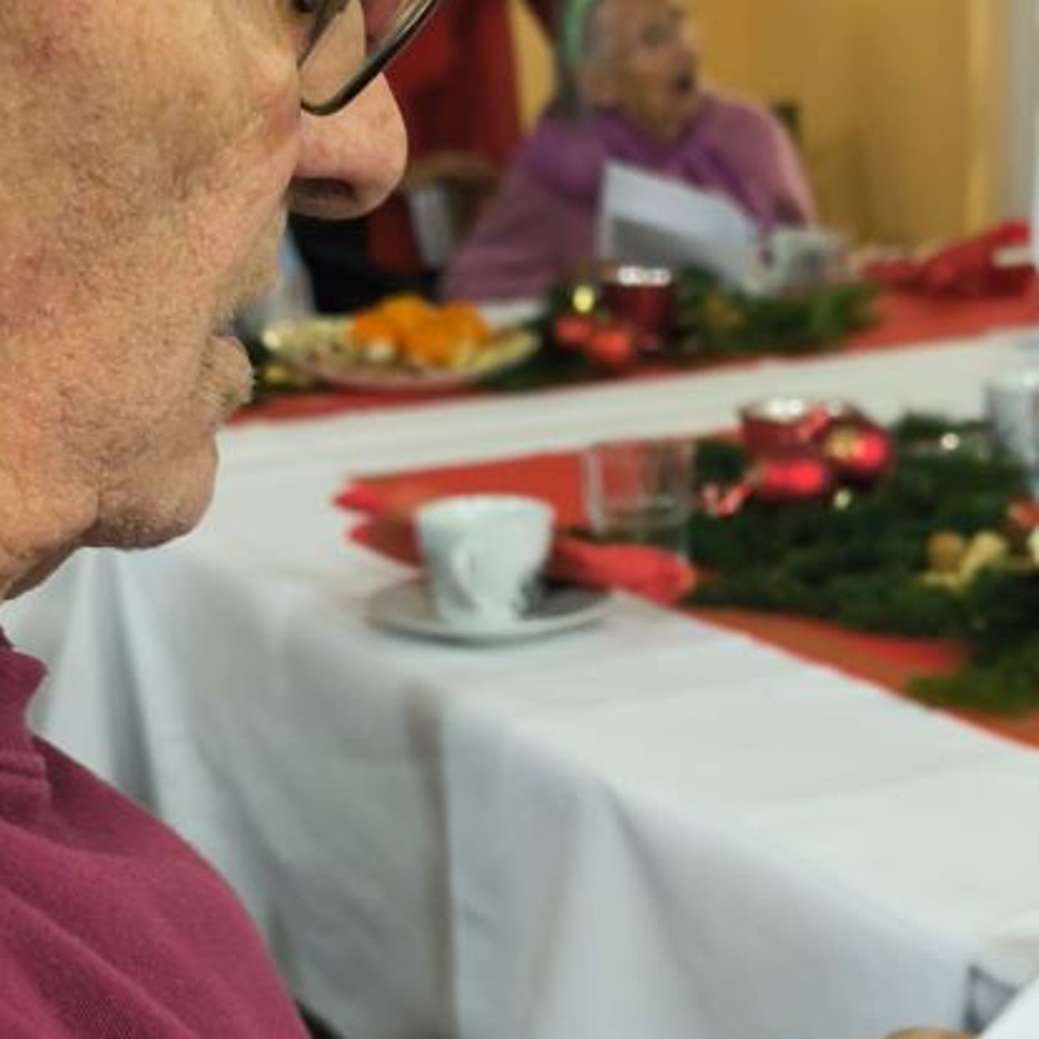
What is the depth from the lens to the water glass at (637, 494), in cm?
166.4
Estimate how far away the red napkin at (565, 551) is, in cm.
157.5
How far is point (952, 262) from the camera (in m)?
3.031
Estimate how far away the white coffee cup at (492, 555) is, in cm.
148.8
